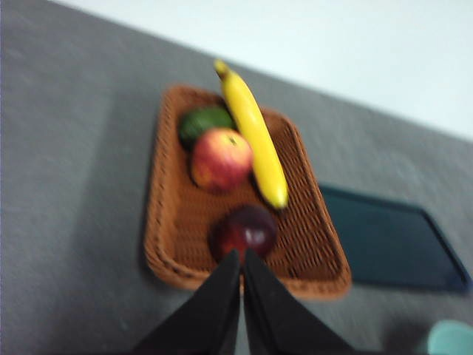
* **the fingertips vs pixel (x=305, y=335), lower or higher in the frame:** higher
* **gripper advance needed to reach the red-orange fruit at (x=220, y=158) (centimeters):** 24
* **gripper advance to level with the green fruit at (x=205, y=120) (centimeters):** 30
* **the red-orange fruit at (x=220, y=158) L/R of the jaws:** left
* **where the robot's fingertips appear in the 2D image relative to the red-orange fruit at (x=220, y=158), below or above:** below
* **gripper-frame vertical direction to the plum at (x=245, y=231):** down
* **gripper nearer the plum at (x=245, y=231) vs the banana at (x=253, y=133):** plum
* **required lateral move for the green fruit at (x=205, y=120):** left
